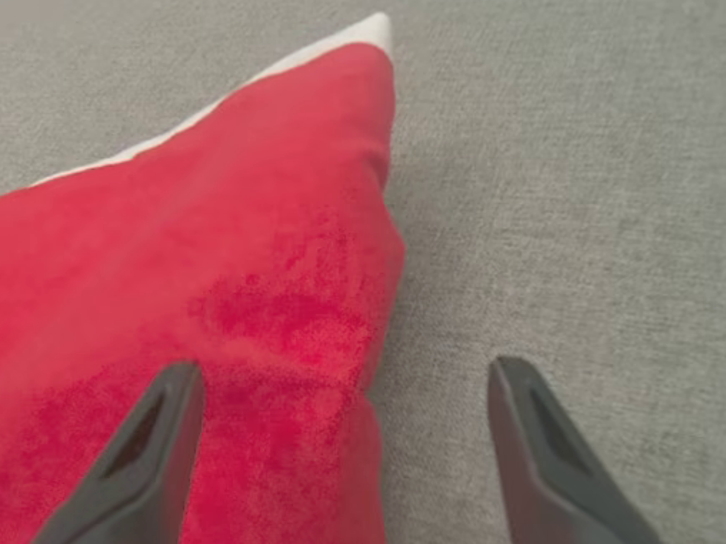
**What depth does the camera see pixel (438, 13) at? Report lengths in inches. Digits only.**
9.6

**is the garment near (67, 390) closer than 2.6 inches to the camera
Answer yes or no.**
no

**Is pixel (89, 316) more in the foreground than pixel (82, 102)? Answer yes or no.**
yes

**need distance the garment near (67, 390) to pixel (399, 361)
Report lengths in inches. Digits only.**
2.8

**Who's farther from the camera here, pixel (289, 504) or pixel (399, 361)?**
pixel (399, 361)

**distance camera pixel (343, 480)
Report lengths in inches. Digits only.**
4.8

